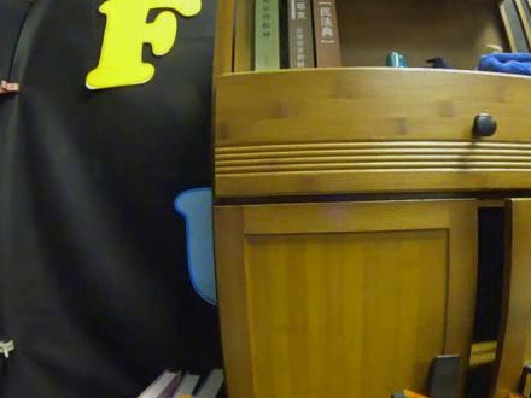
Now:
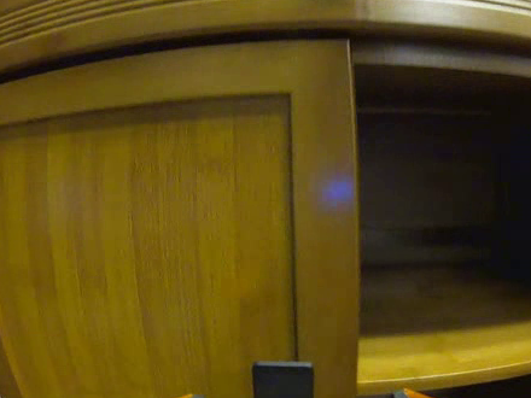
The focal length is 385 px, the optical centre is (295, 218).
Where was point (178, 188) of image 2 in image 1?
[392, 276]
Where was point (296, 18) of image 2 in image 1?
[455, 188]
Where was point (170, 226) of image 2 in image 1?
[386, 295]
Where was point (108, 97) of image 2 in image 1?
[352, 225]
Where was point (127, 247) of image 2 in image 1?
[359, 307]
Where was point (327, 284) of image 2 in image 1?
[460, 320]
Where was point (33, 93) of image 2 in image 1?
[293, 215]
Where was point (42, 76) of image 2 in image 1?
[299, 205]
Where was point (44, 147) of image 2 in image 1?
[303, 250]
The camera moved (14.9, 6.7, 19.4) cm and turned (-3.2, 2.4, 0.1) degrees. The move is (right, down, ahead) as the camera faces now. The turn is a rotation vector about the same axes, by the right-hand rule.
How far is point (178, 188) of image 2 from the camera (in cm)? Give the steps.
Match in image 1: (392, 276)
Lens distortion: too large to triangulate
Depth by eye ≈ 20.4 cm
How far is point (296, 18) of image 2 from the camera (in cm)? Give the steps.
Match in image 1: (455, 188)
Lens distortion: too large to triangulate
Depth by eye ≈ 18.4 cm
